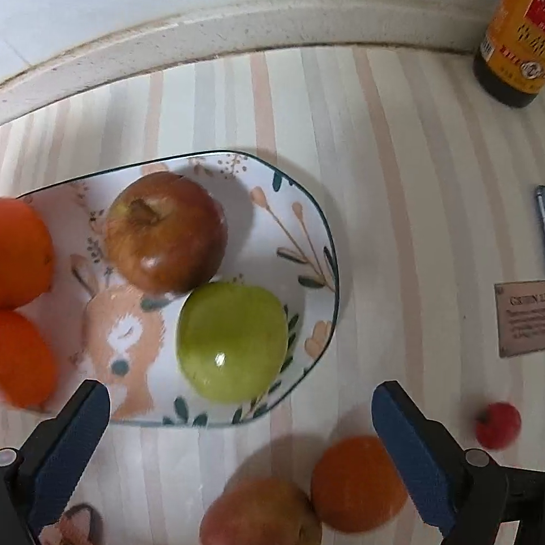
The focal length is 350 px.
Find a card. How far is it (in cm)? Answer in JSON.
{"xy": [532, 317], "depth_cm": 17.5}
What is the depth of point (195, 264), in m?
0.164
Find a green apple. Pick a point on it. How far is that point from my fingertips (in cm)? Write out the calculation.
Where the fingertips would meet: pixel (242, 384), depth ≈ 12.9 cm
Green apple: pixel (234, 342), depth ≈ 15.1 cm
Ahead = object depth - fingertip depth = 15.1 - 12.9 = 2.2 cm
Right of the fingertips ≈ -0.3 cm
Down from the fingertips ≈ -1.3 cm
Total distance = √(ahead² + right² + down²) = √(2.2² + (-0.3)² + (-1.3)²) = 2.6 cm
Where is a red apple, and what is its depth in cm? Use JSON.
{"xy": [261, 529], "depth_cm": 13.7}
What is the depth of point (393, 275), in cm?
19.8
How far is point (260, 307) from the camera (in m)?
0.154
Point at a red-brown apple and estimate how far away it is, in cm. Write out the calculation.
Location: (164, 231)
Edge pixels: (124, 277), (208, 193)
Apparent span = √((208 - 124)² + (277 - 193)²) = 119 px
Real span ≈ 5.8 cm
Distance from the camera = focal length · real span / apparent span = 350 · 5.8 / 119 = 17.1 cm
